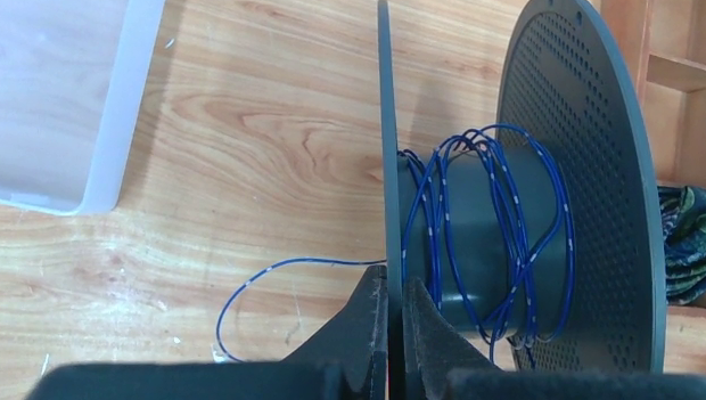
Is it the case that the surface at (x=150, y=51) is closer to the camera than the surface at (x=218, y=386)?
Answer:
No.
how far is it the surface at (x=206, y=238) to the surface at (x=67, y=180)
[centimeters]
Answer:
~8.0 cm.
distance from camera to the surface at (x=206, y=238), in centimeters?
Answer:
~30.4 cm.
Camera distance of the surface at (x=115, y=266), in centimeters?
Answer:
~29.4 cm.
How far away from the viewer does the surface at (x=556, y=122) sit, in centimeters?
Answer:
~17.0 cm.
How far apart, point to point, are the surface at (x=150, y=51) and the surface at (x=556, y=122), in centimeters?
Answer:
~23.0 cm.
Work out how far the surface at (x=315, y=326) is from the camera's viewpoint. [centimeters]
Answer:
~31.5 cm.
